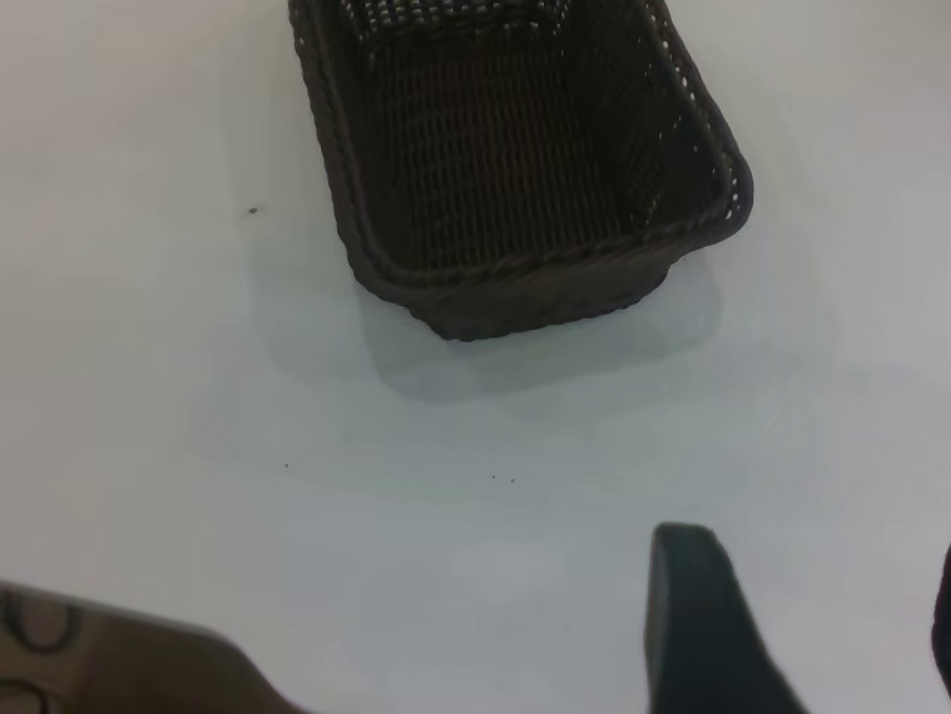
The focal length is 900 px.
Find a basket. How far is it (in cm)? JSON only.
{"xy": [529, 155], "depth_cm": 55.2}
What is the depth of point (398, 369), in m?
0.49
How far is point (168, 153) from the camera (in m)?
0.56
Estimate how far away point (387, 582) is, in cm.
43.1
